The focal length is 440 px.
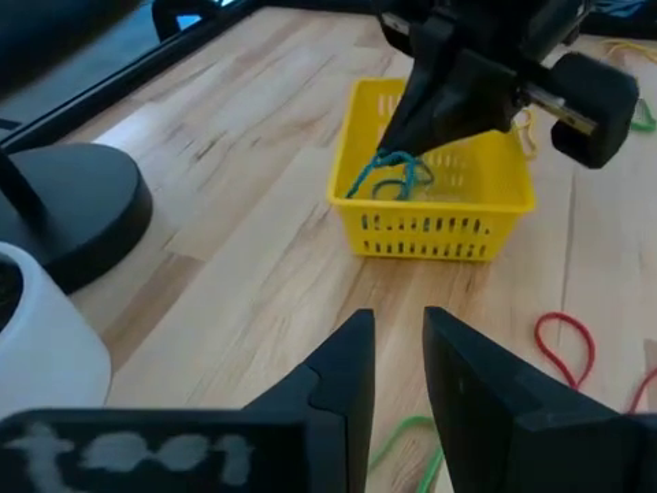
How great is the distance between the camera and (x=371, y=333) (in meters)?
0.090

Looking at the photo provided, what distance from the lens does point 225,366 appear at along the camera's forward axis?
24.3 centimetres

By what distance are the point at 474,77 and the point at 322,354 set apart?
21.0cm

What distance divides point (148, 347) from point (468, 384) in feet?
0.740

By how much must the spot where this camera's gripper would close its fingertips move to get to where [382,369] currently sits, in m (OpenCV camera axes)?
(0.011, 0.045, 0.125)

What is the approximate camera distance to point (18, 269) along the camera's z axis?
0.210m

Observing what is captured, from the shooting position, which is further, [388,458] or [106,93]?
[106,93]

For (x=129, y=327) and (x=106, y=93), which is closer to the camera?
(x=129, y=327)

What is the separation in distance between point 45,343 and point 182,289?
93mm

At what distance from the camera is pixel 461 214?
24.1cm

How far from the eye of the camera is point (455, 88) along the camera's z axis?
0.815 ft

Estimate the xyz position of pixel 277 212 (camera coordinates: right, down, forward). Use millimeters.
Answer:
(-37, -25, 331)

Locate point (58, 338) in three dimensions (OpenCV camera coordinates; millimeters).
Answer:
(-121, 42, 207)

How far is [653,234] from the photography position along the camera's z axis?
280 mm

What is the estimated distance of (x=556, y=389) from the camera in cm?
6.4

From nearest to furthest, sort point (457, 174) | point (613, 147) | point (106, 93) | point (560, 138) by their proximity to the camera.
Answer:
point (613, 147) < point (560, 138) < point (457, 174) < point (106, 93)

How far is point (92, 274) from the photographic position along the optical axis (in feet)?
0.963

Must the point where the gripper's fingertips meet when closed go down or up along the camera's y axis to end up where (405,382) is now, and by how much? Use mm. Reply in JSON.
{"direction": "down", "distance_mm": 50}

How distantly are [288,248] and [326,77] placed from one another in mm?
260

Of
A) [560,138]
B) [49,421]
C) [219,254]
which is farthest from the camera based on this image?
[219,254]

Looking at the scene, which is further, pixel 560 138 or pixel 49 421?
pixel 560 138

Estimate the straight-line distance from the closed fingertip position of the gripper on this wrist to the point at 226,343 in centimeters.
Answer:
16.8

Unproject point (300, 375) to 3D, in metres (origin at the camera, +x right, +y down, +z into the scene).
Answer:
(-0.004, 0.021, 0.071)

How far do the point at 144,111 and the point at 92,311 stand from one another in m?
0.253

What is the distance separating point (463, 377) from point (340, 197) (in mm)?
201

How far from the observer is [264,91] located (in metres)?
0.470

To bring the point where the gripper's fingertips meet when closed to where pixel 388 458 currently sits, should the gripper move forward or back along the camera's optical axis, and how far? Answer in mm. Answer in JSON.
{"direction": "forward", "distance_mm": 92}
